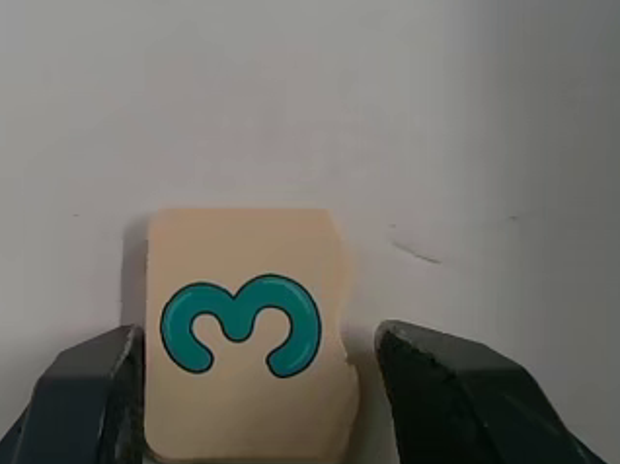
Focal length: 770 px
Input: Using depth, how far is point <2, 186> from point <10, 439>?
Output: approx 50 mm
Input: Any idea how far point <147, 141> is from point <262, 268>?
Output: It's about 29 mm.
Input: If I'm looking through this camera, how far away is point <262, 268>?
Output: Roughly 101 mm.
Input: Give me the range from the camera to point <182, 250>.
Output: Depth: 101 mm.
